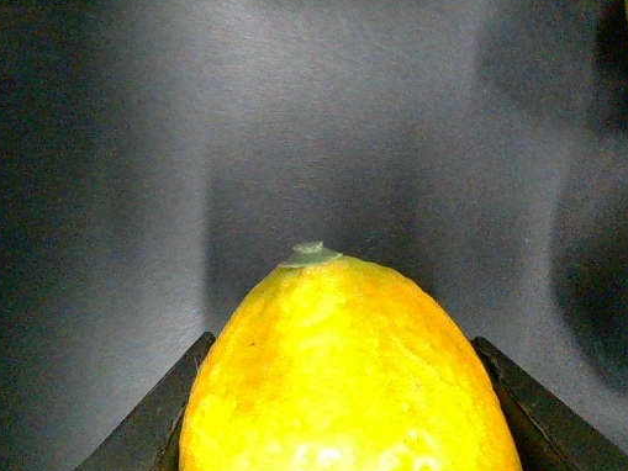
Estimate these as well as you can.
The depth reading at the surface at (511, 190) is 11 cm.
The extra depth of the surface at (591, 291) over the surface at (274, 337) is 4 cm.
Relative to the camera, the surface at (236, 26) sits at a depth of 11 cm.
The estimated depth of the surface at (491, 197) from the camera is 11 cm.
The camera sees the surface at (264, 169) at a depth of 11 cm.
